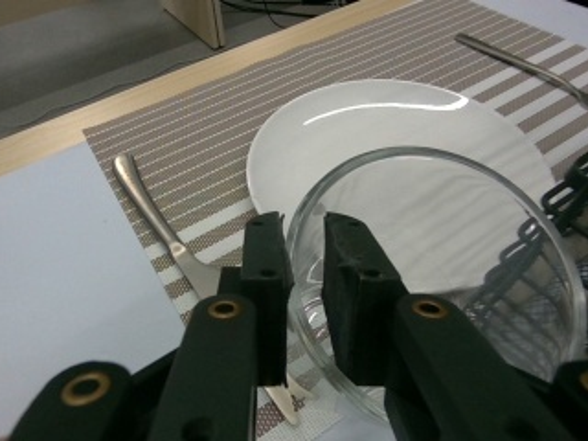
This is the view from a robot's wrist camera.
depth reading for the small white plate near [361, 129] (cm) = 31.6
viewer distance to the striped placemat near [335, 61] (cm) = 39.6
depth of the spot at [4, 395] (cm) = 19.9
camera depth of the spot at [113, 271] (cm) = 24.7
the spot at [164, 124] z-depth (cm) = 34.0
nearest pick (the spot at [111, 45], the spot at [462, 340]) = spot at [462, 340]
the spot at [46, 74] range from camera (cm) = 166.4
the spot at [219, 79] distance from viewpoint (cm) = 38.1
